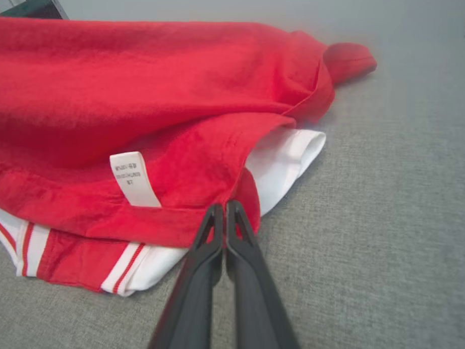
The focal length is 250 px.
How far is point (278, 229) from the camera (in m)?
0.14
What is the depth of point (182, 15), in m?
0.60
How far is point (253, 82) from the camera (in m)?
0.17
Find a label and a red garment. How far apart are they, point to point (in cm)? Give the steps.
Label: at (128, 163), depth ≈ 12.0 cm
Red garment: at (34, 96), depth ≈ 12.9 cm
Offset in the image plane ≈ 6.5 cm
Depth offset = 12.9 - 12.0 = 0.9 cm
Straight-line distance = √(offset in the image plane² + depth offset²) = √(6.5² + 0.9²) = 6.6 cm
